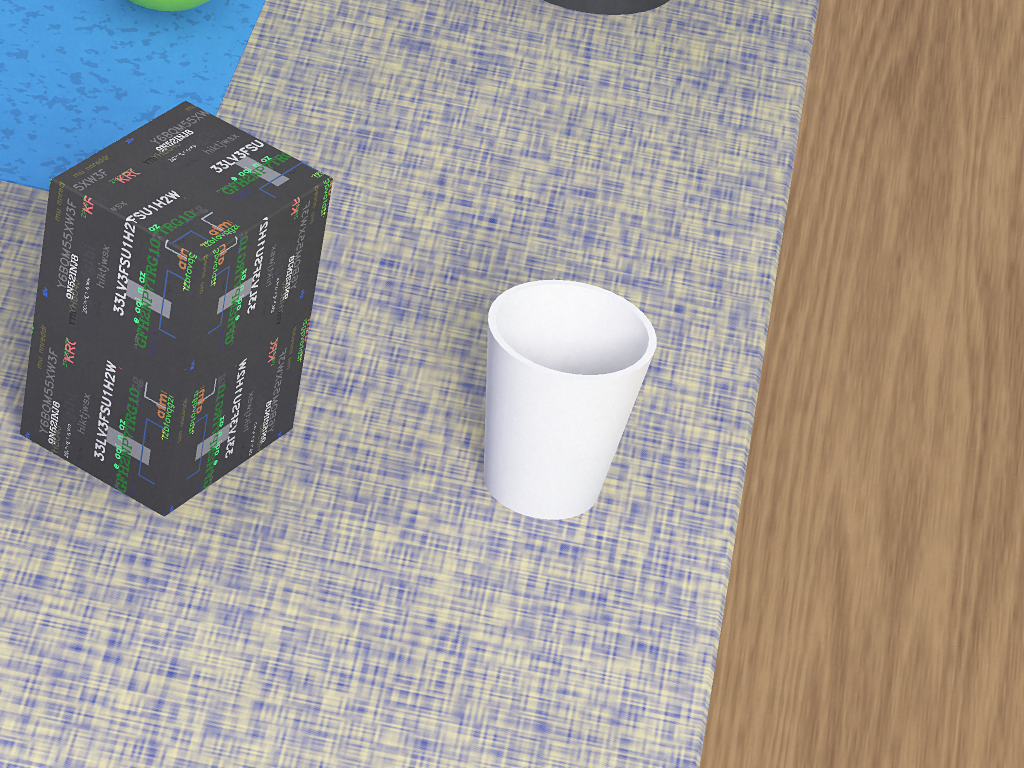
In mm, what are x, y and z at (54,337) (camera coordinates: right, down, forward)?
(-174, -18, 1794)

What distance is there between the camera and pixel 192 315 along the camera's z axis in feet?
5.728

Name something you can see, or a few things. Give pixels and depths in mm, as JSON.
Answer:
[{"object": "box", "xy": [173, 305], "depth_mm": 1750}]

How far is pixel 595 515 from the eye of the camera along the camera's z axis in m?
1.845

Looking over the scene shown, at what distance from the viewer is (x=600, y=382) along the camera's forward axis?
179.1cm

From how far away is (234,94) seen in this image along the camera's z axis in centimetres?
205.2

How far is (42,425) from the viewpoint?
1.818m

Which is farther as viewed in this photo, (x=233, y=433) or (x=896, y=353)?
(x=896, y=353)

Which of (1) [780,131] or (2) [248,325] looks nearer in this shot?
(2) [248,325]

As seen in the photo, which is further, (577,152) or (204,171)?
(577,152)

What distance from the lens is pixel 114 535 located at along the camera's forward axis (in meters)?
1.787

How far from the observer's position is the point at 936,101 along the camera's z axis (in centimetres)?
378.1

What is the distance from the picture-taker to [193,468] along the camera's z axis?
1.802 metres

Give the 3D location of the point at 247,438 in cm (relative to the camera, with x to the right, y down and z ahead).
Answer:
(-10.3, 2.1, 182.9)

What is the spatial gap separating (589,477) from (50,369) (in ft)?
0.697

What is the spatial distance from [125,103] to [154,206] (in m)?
0.283

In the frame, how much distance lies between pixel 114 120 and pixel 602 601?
357 mm

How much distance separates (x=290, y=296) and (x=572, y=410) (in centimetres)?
11.7
